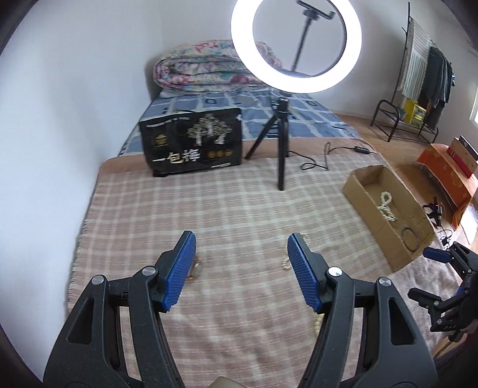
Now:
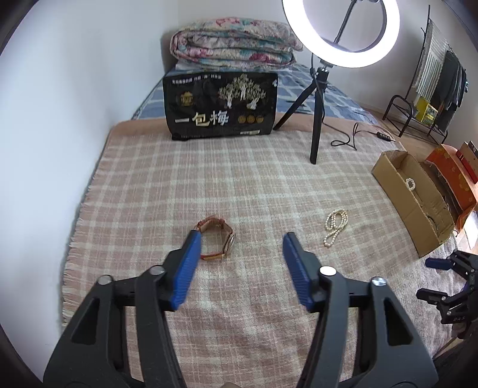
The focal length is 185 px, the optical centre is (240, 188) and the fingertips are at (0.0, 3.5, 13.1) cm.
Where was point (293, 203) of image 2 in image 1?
[255, 231]
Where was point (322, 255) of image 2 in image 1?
[280, 277]
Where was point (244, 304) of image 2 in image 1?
[208, 317]
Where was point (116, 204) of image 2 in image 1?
[108, 235]
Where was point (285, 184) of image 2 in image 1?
[249, 214]
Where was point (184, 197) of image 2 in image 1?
[162, 230]
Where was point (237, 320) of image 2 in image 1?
[202, 330]
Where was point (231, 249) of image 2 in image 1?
[197, 273]
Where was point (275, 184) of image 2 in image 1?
[239, 214]
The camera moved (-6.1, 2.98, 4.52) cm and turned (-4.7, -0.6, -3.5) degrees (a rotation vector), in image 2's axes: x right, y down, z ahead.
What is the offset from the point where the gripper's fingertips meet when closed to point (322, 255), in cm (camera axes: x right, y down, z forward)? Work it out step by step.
Match in image 1: (280, 277)
Lens distortion: too large to triangulate
Depth ~ 24.2 cm
Right of the camera ~ 12.2 cm
Down from the camera ~ 10.0 cm
Offset = (right, down, depth) - fingertips = (12.2, 10.0, 24.2) - (0.0, 3.5, 13.1) = (12.2, 6.5, 11.1) cm
Between the fingers? no
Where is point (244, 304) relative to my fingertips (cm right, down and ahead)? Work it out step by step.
Match in image 1: (208, 317)
Lens distortion: too large to triangulate
Depth ~ 19.3 cm
Right of the camera ~ 0.5 cm
Down from the camera ~ 14.2 cm
Offset = (right, down, depth) - fingertips = (0.5, 14.2, 19.3) - (0.0, 3.5, 13.1) = (0.5, 10.7, 6.2) cm
Between the fingers? no
